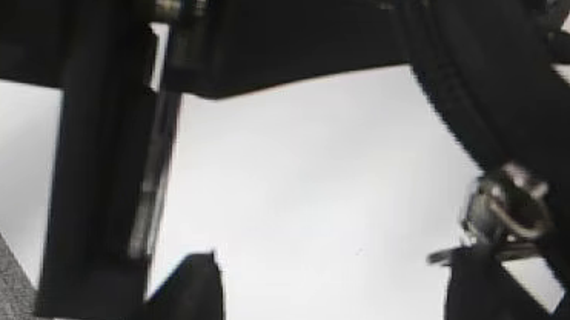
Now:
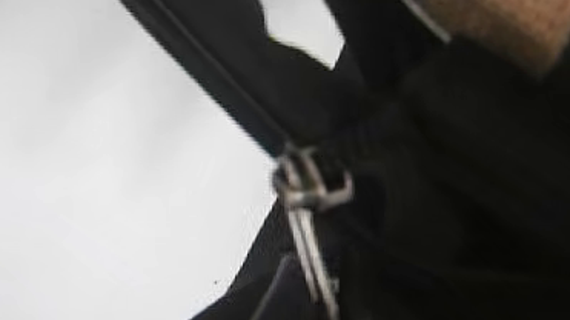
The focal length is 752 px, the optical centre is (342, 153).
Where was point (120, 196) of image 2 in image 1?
[345, 314]
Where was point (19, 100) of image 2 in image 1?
[250, 195]
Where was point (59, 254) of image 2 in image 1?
out of view
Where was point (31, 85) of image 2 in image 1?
[266, 181]
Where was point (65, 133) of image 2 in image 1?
[294, 236]
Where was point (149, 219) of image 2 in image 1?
out of view
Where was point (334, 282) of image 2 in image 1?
on the gripper
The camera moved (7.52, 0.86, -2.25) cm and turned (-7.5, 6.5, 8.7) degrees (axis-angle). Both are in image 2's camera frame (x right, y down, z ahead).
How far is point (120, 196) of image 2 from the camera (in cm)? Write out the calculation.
Match in image 1: (345, 314)
Lens distortion: small
Without the rotation = (345, 314) rotated by (7.5, -6.5, -8.7) degrees = (277, 218)
Shift in x = 277 − 120 = 157 px
Pixels from centre = 277 − 342 = -65 px
Depth = (focal length × move right − pixels from centre × move ahead) / shift = (752 × 7.52 − (-65) × (-2.25)) / 157 = (5655.04 − 146.25) / 157 = 5508.79 / 157 = 35.1 cm
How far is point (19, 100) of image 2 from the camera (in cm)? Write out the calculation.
Match in image 1: (250, 195)
Lens distortion: small
Without the rotation = (250, 195) rotated by (7.5, -6.5, -8.7) degrees = (162, 117)
Shift in x = 162 − 19 = 143 px
Pixels from centre = 162 − 342 = -180 px
Depth = (focal length × move right − pixels from centre × move ahead) / shift = (752 × 7.52 − (-180) × (-2.25)) / 143 = (5655.04 − 405) / 143 = 5250.04 / 143 = 36.7 cm
